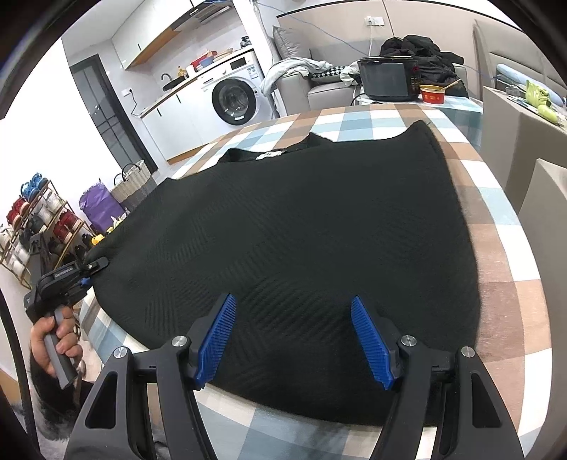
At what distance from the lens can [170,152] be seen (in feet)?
8.257

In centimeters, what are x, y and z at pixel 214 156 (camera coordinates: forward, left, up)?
(50.8, 20.4, 22.9)

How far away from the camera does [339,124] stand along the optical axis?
0.413m

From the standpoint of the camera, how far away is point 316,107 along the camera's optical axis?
54.80 inches

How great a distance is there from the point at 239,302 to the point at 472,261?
198 mm

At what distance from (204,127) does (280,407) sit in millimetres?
2691

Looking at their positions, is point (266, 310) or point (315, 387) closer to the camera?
point (315, 387)

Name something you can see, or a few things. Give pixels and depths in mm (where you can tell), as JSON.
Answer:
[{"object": "red bowl", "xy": [432, 94], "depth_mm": 596}, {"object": "checked tablecloth", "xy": [496, 248]}, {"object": "black knit garment", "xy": [284, 226], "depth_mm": 212}, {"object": "black appliance", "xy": [386, 80], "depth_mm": 662}]

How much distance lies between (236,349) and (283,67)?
1.778m

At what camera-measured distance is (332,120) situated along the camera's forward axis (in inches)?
17.40

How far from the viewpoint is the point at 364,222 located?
0.188m

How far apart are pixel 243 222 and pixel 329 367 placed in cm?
17.4

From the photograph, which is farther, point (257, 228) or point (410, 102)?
point (410, 102)

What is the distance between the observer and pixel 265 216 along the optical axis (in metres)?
0.229

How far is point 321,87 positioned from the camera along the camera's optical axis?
1.345m

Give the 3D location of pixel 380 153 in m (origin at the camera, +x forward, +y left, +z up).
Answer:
(0.249, -0.115, 0.118)

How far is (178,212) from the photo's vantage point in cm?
29.7

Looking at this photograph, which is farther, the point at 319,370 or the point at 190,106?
the point at 190,106
